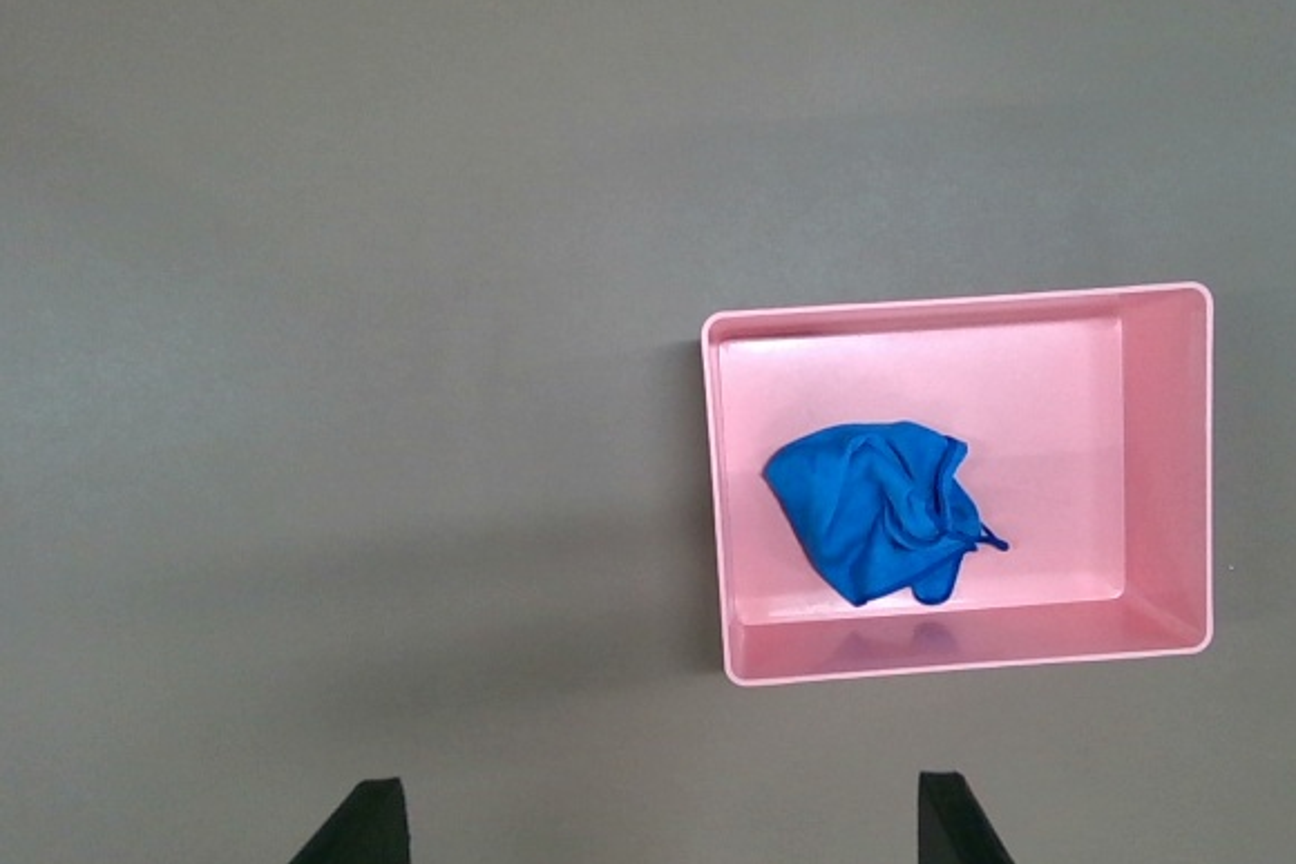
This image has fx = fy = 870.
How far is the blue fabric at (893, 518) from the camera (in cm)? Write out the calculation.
Actual size ≈ 14.4 cm
Edges: (847, 425), (935, 600)
Apparent size = √((935 - 847)² + (600 - 425)²) = 196 px
Depth = focal length × actual size / apparent size = 870 × 14.4 / 196 = 63.9 cm
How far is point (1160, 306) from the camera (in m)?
0.585
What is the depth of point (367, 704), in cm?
67.2
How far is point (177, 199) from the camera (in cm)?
62.0
